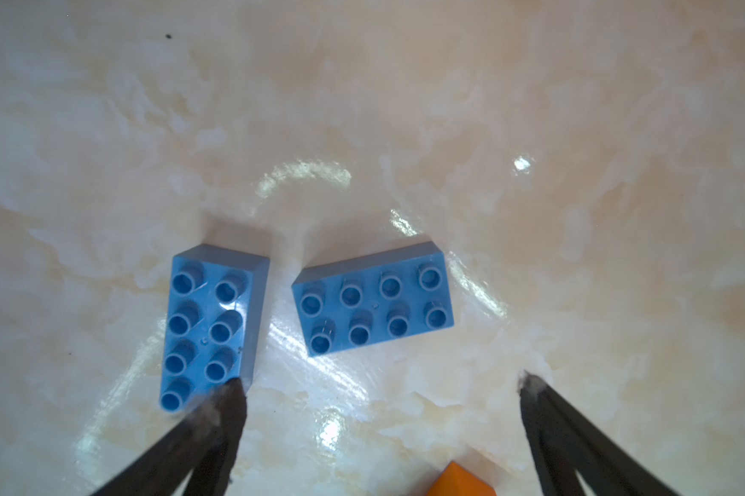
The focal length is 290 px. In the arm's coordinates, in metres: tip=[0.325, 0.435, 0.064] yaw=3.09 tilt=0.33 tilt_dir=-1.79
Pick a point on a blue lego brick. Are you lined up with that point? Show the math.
Blue lego brick: at (376, 298)
Spot straight below the gripper: (371, 330)
Gap right in the image ≈ 0.001 m
Gap up in the image ≈ 0.022 m
Image right, in the arm's axes = (cos(yaw), sin(yaw)) = (cos(3.09), sin(3.09)) = (-0.999, 0.052)
Image up, in the arm's axes = (-sin(yaw), cos(yaw)) = (-0.052, -0.999)
Move = gap right × image right + gap up × image up = 0.001 × (-0.999, 0.052) + 0.022 × (-0.052, -0.999) = (-0.002, -0.022) m
New position = tip + move = (0.325, 0.435) + (-0.002, -0.022) = (0.323, 0.413) m
Length of the move = √((-0.002)² + (-0.022)²) = 0.022 m
Lined up (within 0.02 m)? 0.022 ≥ 0.02, so no
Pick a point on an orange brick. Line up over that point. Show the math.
Orange brick: at (453, 480)
Spot straight below the gripper: (371, 330)
Gap right in the image ≈ 0.044 m
Gap up in the image ≈ -0.077 m
Image right, in the arm's axes = (cos(yaw), sin(yaw)) = (cos(3.09), sin(3.09)) = (-0.999, 0.052)
Image up, in the arm's axes = (-sin(yaw), cos(yaw)) = (-0.052, -0.999)
Move = gap right × image right + gap up × image up = 0.044 × (-0.999, 0.052) + (-0.077) × (-0.052, -0.999) = (-0.040, 0.079) m
New position = tip + move = (0.325, 0.435) + (-0.040, 0.079) = (0.285, 0.514) m
Length of the move = √((-0.040)² + 0.079²) = 0.089 m
Lined up before the move (within 0.02 m)? 0.089 ≥ 0.02, so no
